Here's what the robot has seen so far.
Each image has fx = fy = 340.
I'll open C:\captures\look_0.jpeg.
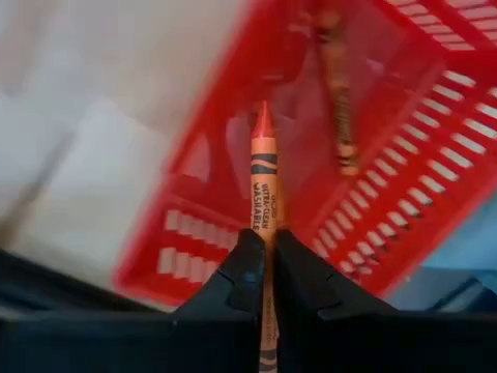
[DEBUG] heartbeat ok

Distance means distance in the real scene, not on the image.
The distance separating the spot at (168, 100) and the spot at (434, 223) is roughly 12.6 cm.
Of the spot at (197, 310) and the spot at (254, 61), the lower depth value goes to the spot at (197, 310).
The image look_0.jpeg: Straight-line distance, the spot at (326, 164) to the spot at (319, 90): 4.0 cm.
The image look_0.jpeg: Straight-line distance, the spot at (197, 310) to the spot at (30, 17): 13.4 cm.
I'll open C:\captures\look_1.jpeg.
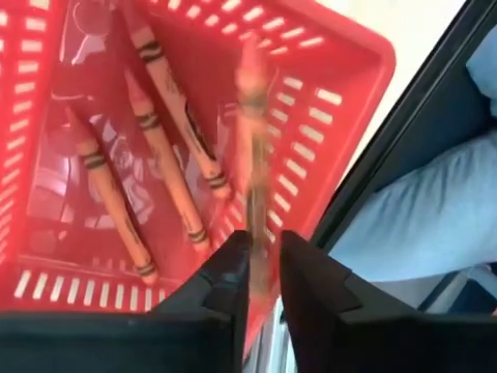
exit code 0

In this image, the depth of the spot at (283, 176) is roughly 13.3 cm.
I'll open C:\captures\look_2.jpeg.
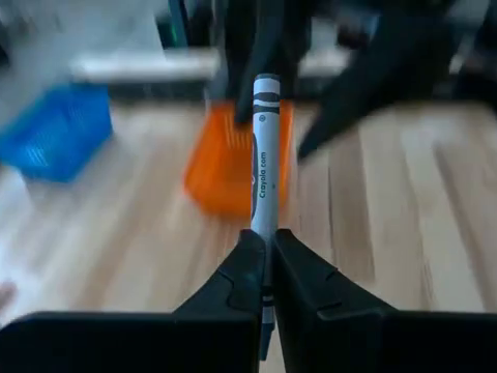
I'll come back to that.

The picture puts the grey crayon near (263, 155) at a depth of 10.4 cm.
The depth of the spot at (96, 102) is 51.7 cm.
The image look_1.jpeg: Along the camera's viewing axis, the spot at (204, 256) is 17.5 cm out.
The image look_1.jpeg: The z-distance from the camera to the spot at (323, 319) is 6.8 cm.
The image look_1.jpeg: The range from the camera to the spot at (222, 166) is 16.0 cm.
